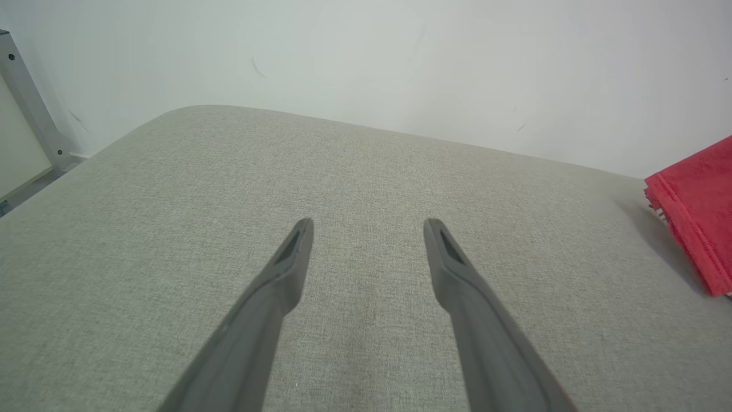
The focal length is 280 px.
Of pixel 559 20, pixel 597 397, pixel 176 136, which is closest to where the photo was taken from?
pixel 597 397

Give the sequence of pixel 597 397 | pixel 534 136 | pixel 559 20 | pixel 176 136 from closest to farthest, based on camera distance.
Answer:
pixel 597 397, pixel 176 136, pixel 559 20, pixel 534 136

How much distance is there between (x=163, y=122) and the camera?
1.223 ft

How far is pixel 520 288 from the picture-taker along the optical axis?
215 millimetres

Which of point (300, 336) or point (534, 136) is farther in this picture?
point (534, 136)

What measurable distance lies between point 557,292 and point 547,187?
0.176 m

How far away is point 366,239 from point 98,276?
189mm

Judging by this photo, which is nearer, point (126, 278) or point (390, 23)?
point (126, 278)

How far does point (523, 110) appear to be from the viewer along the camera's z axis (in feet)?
1.912

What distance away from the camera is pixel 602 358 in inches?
7.25

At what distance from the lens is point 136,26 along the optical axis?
520mm

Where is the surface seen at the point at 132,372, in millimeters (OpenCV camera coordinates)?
(-126, 95, 144)

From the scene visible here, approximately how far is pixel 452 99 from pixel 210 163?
1.571 ft

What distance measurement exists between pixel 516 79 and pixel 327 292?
1.874 ft

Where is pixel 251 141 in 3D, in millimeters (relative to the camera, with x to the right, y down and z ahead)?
(-136, -69, 338)

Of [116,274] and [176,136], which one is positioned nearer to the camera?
[116,274]

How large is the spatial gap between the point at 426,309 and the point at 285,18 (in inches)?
21.56

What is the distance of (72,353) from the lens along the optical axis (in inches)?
5.71

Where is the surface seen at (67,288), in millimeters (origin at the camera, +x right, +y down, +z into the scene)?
(-193, 59, 171)

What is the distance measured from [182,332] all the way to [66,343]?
63 mm

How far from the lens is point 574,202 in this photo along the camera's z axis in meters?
0.328

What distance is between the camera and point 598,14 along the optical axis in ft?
1.558

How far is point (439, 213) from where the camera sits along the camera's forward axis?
0.878 feet
